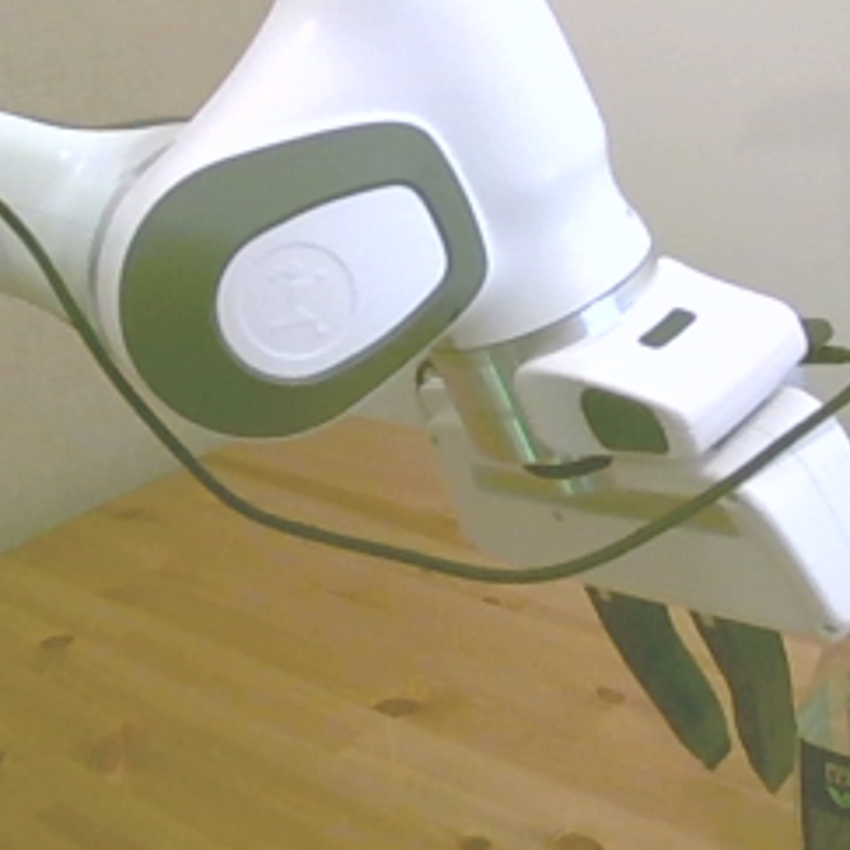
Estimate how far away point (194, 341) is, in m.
0.387
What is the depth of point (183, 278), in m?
0.384
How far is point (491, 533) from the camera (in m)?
0.565
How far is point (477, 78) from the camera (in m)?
0.421
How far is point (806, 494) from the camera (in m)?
0.423
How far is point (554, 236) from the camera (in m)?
0.440
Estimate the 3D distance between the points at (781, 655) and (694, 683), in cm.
5.8
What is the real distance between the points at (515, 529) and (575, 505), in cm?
5.0
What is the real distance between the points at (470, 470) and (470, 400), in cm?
9.1
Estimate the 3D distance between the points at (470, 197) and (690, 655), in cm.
23.5
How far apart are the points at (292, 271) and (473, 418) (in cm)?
11.0
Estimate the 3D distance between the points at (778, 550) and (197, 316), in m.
0.190
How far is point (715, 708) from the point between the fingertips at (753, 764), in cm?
2.6
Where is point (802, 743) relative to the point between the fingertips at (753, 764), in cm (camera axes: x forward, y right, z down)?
-2.3, 1.4, -1.6
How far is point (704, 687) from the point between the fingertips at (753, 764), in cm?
3.4
